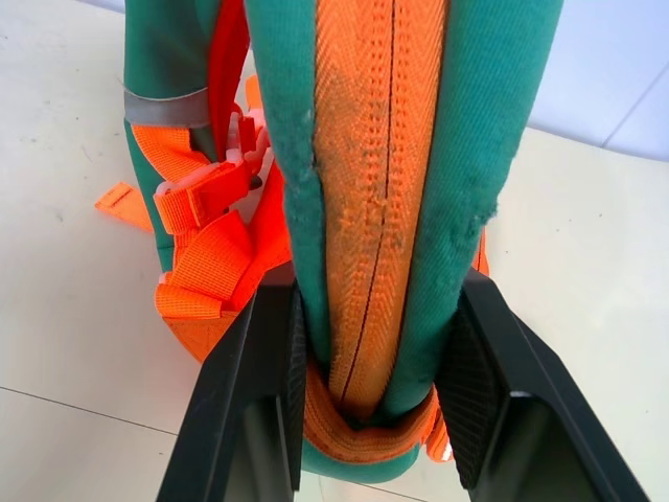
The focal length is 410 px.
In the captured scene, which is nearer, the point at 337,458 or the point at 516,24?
the point at 516,24

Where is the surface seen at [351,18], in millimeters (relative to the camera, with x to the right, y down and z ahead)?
(3, -32, 56)

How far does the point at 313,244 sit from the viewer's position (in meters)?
0.065

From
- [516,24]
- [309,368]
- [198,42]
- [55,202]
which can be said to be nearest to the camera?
[516,24]

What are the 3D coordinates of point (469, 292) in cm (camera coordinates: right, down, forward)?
(2.4, 0.7, 7.0)

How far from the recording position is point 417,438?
8.8 centimetres

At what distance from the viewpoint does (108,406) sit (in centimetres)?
19.0

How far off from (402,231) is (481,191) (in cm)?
1.3

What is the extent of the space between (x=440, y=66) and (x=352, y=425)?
0.225 ft

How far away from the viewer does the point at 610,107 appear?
0.413 meters

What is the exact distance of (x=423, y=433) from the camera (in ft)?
0.296

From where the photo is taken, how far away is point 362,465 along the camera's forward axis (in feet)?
0.285

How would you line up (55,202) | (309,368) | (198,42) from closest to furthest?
(309,368) < (198,42) < (55,202)

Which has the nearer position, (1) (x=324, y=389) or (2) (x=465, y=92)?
(2) (x=465, y=92)

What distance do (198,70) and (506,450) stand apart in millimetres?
162

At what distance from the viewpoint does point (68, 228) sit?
0.257 meters

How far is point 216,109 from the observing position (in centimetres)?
17.4

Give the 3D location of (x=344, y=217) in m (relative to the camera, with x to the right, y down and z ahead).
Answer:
(0.002, -0.005, 0.061)

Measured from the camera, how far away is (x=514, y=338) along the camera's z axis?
63mm

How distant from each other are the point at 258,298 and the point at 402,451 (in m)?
0.047

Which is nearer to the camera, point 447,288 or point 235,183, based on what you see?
point 447,288

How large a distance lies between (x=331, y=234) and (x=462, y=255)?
0.020m
